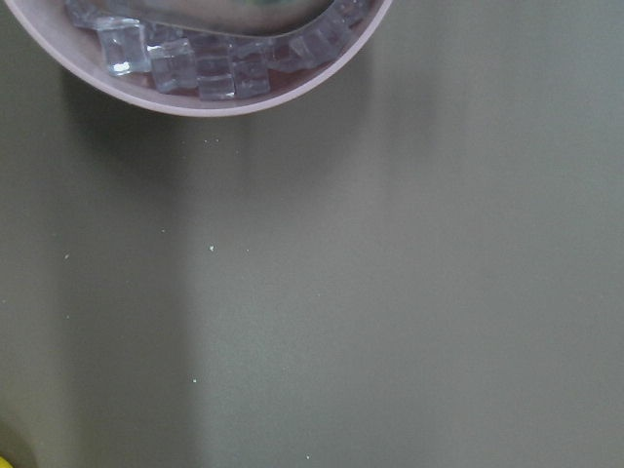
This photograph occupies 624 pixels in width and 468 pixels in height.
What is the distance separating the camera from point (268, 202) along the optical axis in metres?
0.32

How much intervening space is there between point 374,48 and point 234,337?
0.742 feet

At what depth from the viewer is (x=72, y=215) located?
306 millimetres

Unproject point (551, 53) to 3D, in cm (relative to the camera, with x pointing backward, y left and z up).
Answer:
(-31.8, -16.9, 12.7)

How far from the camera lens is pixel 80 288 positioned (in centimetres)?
31.3

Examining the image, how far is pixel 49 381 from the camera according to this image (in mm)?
320

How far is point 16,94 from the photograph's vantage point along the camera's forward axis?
29.2 centimetres

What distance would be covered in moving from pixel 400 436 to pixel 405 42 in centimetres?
29.1

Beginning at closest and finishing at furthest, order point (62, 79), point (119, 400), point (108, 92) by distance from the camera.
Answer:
point (108, 92) → point (62, 79) → point (119, 400)

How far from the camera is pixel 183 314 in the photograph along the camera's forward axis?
322 mm

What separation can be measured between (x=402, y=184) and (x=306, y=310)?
11.4cm

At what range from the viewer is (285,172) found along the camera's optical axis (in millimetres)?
314

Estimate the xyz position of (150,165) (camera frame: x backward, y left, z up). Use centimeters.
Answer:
(-30.6, 11.0, 4.6)

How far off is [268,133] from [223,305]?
0.13 meters

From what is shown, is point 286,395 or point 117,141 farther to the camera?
point 286,395

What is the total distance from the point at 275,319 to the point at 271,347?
0.071 ft

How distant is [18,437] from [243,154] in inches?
10.27

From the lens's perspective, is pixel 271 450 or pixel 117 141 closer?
pixel 117 141

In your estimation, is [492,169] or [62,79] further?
[492,169]

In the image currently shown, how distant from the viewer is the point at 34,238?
0.31 meters

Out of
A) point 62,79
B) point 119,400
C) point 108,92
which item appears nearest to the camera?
point 108,92

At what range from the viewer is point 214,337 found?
1.069 feet

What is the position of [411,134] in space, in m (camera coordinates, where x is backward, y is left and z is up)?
(-0.318, -0.070, 0.070)
